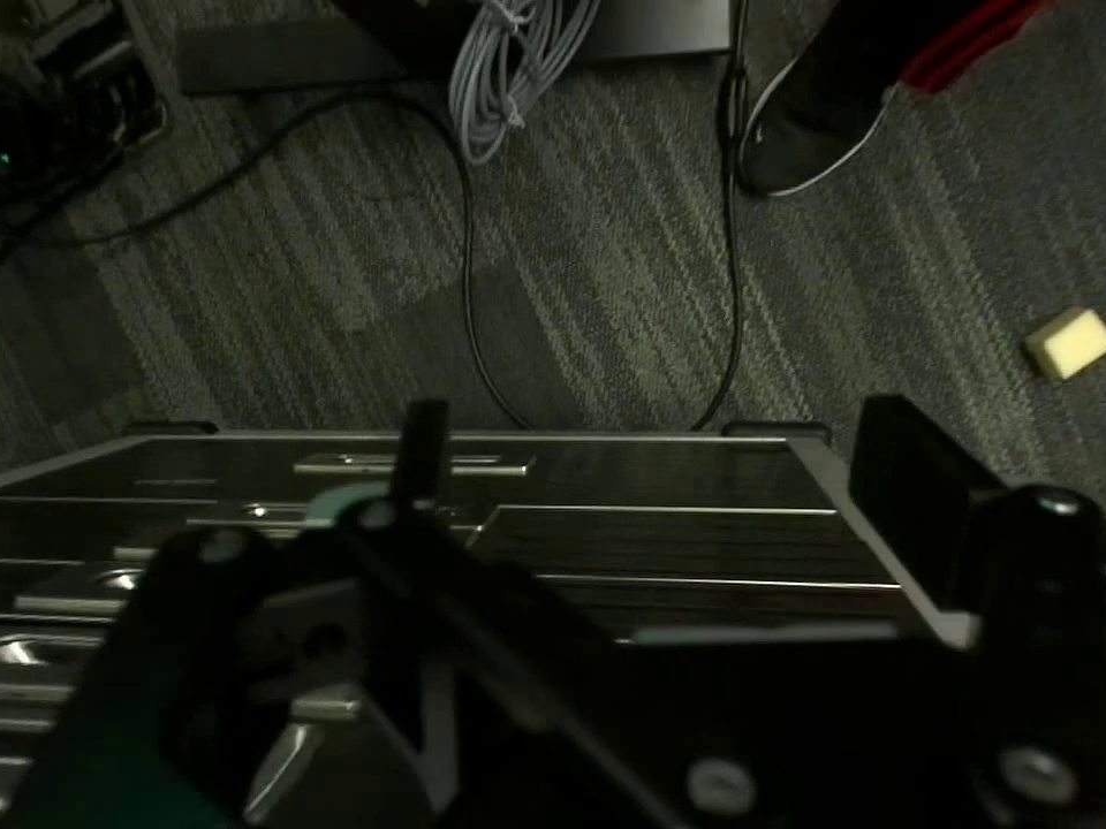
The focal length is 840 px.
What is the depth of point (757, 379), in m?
0.98
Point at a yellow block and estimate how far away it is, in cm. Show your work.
Position in the image: (1075, 344)
Edge pixels: (1053, 319), (1086, 366)
Size in pixels = √((1086 - 1053)² + (366 - 319)²) = 57 px
Real size ≈ 6.0 cm
Distance = focal length · real size / size in pixels = 840 · 6.0 / 57 = 88.4 cm
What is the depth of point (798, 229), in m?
0.94
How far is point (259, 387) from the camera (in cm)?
108.9
